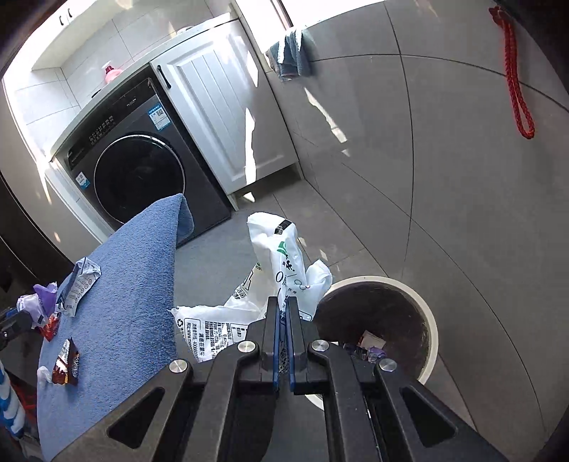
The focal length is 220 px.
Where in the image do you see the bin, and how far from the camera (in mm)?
(431, 320), 278 mm

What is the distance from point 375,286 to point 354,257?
37.1cm

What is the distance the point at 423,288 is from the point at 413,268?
2.14 inches

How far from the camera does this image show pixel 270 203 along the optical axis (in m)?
1.100

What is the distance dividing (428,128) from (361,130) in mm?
193

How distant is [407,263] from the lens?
472 mm

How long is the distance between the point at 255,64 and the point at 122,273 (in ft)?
2.992

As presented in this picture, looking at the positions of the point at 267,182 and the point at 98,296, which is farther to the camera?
the point at 267,182

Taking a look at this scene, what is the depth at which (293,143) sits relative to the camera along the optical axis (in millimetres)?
987

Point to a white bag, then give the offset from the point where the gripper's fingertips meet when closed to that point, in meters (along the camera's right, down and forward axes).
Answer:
[284, 263], offset (0.001, -0.028, -0.006)

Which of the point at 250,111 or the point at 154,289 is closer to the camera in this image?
the point at 154,289

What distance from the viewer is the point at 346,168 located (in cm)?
56.9

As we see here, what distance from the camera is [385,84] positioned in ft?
0.756

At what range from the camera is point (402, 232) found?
43.4cm

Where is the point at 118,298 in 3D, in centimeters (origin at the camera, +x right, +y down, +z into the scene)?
(-24.4, 7.6, 25.6)

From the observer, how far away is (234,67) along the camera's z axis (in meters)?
0.664

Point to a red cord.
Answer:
(515,78)

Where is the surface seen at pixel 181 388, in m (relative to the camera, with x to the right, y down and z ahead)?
(-0.031, 0.044, 0.053)

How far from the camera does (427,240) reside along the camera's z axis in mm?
348

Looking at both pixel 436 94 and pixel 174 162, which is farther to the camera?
pixel 174 162
